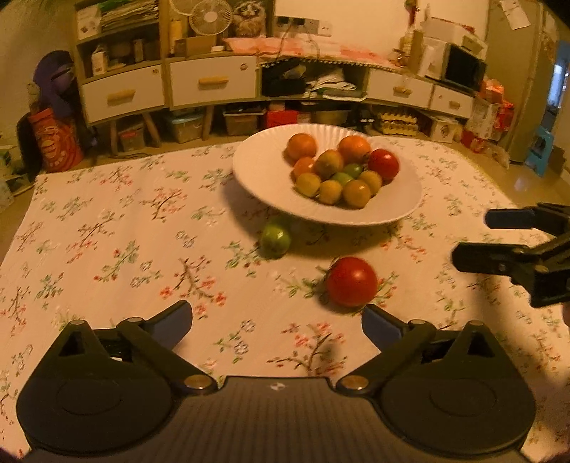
Q1. How far should the jaws open to grab the green fruit near (275, 240)? Roughly is fine. Don't use digits.
A1. One inch

Q2. What's the distance from my viewpoint to the flowered bench near (107, 231)? Roughly is fine. Don't use digits.
A2. Nine inches

Q3. Which is farther out, the green fruit near (275, 240) or the round red tomato near (352, 281)?
A3. The green fruit

